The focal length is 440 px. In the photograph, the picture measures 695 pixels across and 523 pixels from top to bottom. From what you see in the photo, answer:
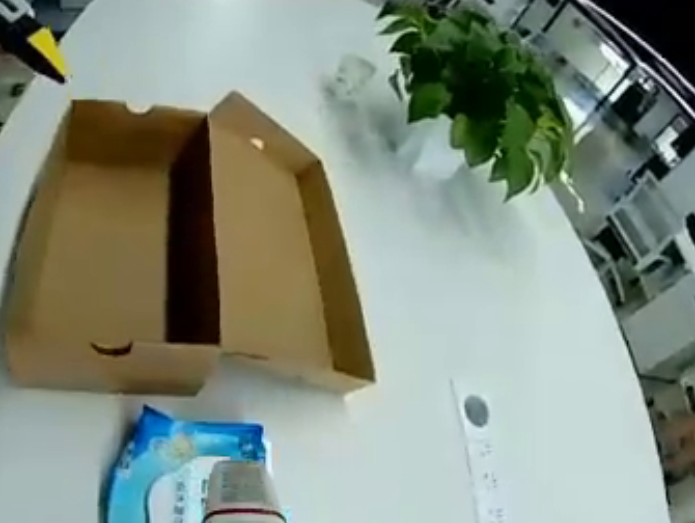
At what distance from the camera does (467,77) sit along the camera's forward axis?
60.0 cm

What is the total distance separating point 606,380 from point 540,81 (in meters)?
0.541

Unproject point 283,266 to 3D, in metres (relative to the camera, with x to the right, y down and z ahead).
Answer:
(-0.062, 0.005, 0.426)

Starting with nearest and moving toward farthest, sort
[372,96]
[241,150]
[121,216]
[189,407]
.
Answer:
[189,407] < [121,216] < [241,150] < [372,96]

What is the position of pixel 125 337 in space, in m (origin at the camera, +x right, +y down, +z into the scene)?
(-0.191, 0.062, 0.340)

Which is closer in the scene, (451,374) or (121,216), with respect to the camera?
(121,216)

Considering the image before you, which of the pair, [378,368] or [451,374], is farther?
[451,374]

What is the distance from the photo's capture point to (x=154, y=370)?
0.284m

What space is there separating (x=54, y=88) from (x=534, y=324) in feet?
2.698

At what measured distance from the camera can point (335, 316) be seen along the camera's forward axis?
443 millimetres

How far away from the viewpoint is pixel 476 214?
0.789 meters

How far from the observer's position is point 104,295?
35.4 centimetres

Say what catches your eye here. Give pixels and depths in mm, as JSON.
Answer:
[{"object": "counter", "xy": [480, 308], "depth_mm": 619}, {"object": "blue wipes pack", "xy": [173, 484], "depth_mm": 261}]

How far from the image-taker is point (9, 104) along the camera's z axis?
1399 mm

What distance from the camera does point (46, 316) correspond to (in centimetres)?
31.3

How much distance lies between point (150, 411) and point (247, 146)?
0.320 m

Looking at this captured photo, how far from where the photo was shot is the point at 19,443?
243 mm

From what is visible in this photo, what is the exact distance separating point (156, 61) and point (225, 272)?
0.530 m
